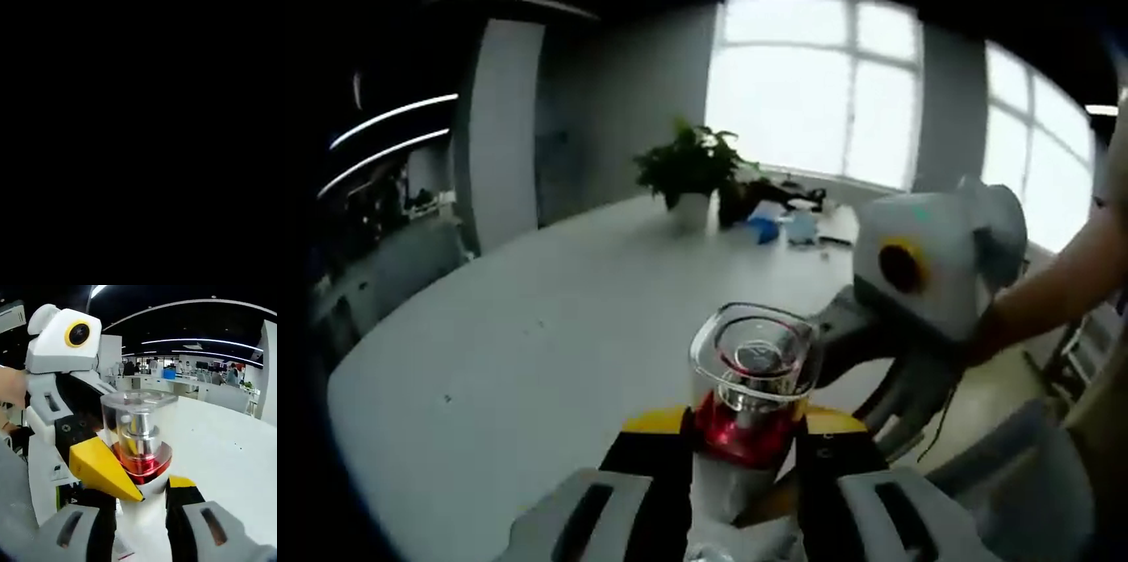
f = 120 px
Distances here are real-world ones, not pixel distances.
The straight-line distance between the spot at pixel x=128, y=483 and the spot at pixel x=184, y=338 is 526.0 cm.
The distance from the camera to the spot at pixel x=128, y=483 is 6.7 cm.
The range offset of the spot at pixel x=131, y=373 beyond the spot at pixel x=244, y=401 is 279.7 cm.
In this photo, of the spot at pixel x=155, y=372 and the spot at pixel x=181, y=500, the one closer to the camera is the spot at pixel x=181, y=500.
The camera is separated from the spot at pixel x=184, y=338 by 365.8 cm.
Along the camera's viewing axis, the spot at pixel x=132, y=482 is 6.8 cm out.
